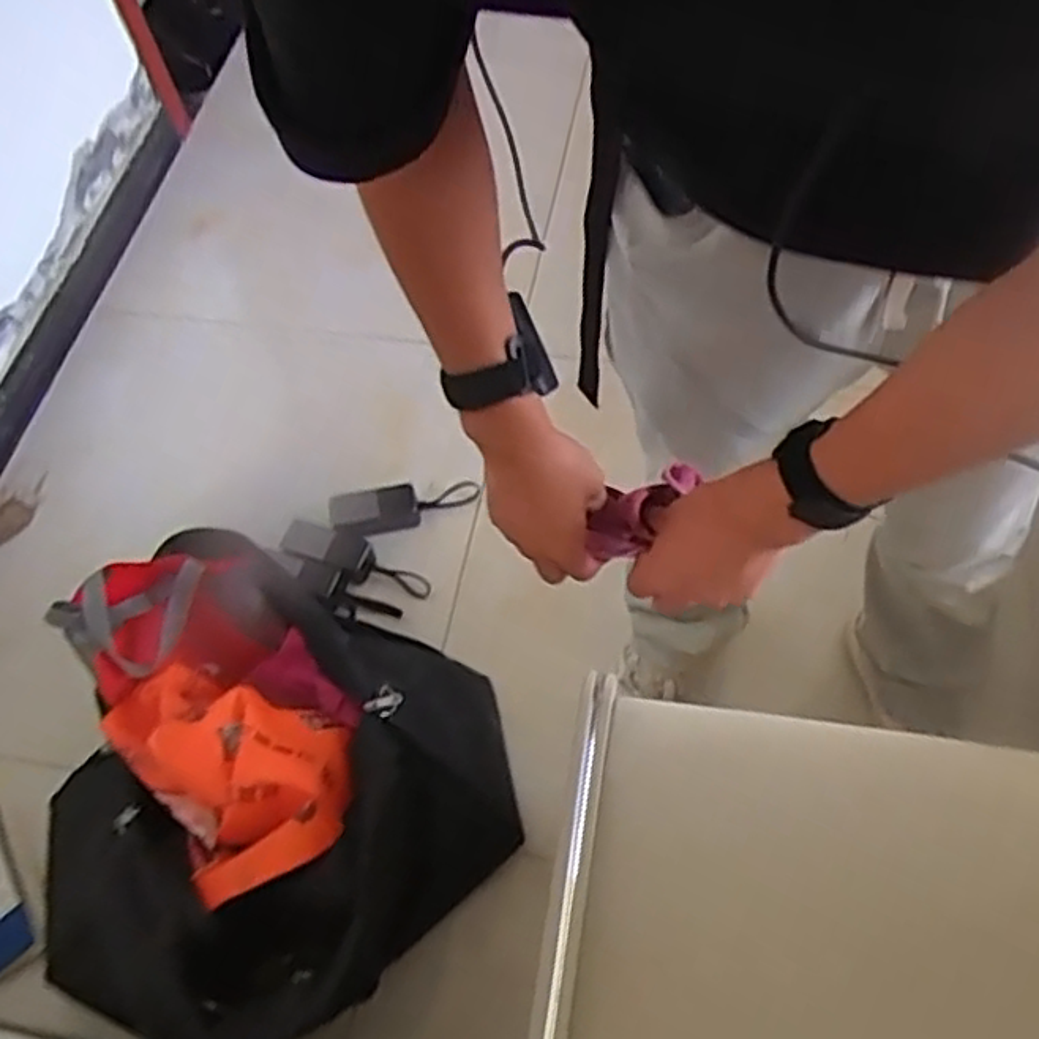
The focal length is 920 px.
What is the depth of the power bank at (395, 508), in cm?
136.4
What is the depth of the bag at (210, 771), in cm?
97.0
